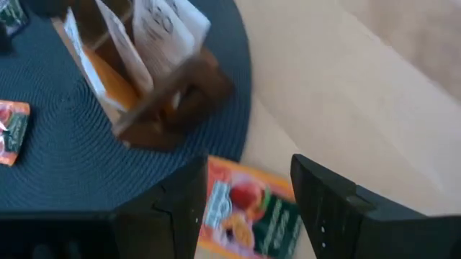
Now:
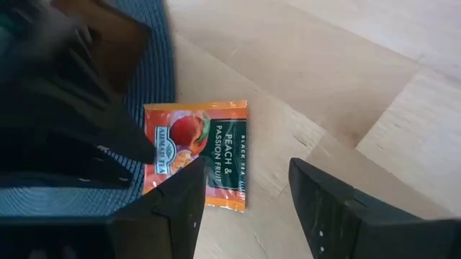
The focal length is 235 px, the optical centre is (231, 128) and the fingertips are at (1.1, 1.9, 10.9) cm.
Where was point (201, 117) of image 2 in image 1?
[264, 187]
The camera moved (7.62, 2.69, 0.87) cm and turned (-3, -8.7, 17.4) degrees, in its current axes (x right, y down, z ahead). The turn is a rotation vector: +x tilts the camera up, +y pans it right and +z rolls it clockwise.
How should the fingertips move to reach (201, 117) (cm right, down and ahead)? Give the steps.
Same point in image 1: (264, 187)
Lens distortion: small
Corrected for the turn = (264, 187) rotated by (3, 8.7, -17.4) degrees = (315, 158)
Shift in x = 315 − 201 = 114 px
Pixels from centre = 315 − 231 = 84 px
Depth = (focal length × move right − pixels from centre × move ahead) / shift = (235 × 7.62 − 84 × 0.87) / 114 = (1790.7 − 73.08) / 114 = 1717.62 / 114 = 15.1 cm
Right of the camera = (x − centre x) × depth / focal length = (201 − 231) × 15.1 / 235 = -1.9 cm
Down from the camera = (y − centre y) × depth / focal length = (117 − 128) × 15.1 / 235 = -0.7 cm
Offset = (right, down, depth) − fingertips = (-1.9, -0.7, 15.1) − (1.1, 1.9, 10.9) = (-3.0, -2.6, 4.2) cm
Is that point where the fingertips would close? no
